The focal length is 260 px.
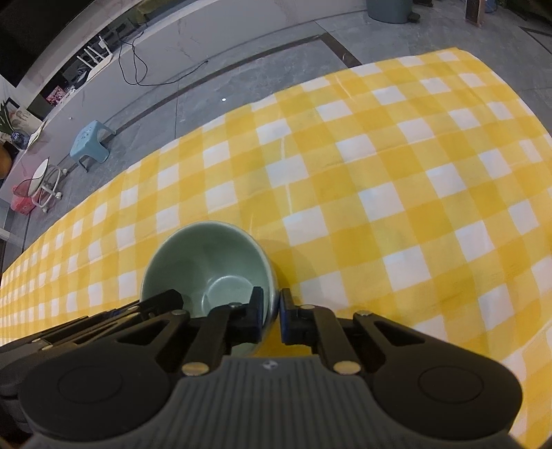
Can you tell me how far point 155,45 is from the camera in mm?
955

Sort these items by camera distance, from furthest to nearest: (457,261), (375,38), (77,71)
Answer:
(77,71), (375,38), (457,261)

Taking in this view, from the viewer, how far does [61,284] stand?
0.284 m

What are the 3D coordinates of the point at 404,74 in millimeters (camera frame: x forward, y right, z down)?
(227, 152, -182)

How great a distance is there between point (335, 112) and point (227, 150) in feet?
0.386

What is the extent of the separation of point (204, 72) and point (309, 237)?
4.088ft

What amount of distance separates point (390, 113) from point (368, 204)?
0.106 meters

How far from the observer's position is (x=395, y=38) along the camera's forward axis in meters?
0.802

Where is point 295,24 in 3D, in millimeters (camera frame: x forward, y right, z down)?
(1021, 121, -1086)

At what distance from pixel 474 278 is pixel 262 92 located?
0.943 m

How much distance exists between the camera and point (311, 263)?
191mm

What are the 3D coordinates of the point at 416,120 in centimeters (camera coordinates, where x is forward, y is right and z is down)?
(20.4, 13.9, -10.9)

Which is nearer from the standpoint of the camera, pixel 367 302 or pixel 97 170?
pixel 367 302

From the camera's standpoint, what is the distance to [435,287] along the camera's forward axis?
15.6 cm

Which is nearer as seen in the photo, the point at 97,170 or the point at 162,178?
the point at 162,178

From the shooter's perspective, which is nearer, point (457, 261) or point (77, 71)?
point (457, 261)

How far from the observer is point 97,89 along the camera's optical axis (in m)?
1.040

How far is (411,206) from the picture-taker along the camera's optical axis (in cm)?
18.1

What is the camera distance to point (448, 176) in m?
0.178

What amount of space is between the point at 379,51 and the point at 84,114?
1.604 meters

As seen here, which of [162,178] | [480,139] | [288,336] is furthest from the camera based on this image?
[162,178]

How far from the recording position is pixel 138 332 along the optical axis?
0.241 ft

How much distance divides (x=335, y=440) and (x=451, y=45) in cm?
134.7
